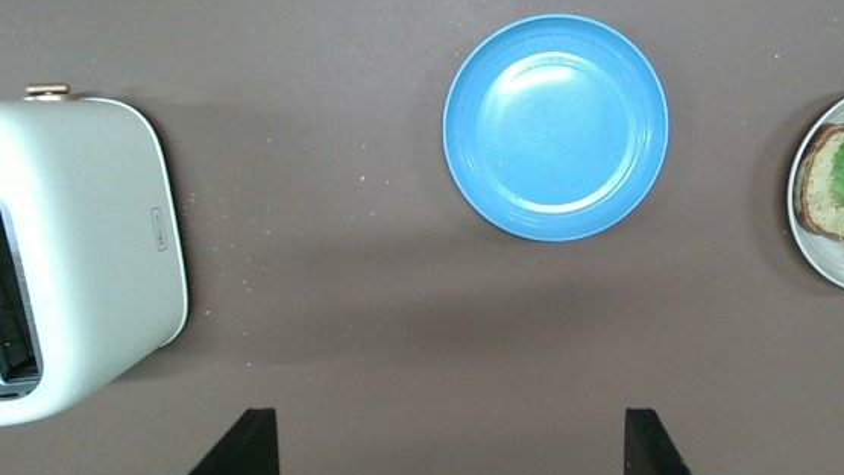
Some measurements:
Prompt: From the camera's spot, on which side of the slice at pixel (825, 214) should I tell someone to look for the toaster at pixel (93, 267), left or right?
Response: left

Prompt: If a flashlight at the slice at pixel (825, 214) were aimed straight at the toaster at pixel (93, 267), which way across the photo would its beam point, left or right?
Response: left

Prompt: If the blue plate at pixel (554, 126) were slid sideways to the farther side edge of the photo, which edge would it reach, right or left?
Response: left

